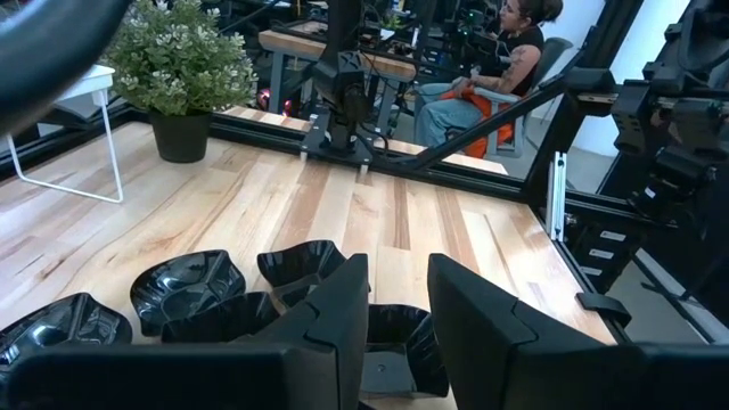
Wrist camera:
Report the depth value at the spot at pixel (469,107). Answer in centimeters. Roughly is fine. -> 201 cm
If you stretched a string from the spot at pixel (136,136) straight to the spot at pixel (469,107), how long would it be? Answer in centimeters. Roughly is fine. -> 175 cm
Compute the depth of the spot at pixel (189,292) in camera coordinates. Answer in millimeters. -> 312 mm
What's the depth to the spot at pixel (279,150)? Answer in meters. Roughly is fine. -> 0.66 m
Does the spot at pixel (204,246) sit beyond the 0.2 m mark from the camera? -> yes
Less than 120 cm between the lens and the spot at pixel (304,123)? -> yes
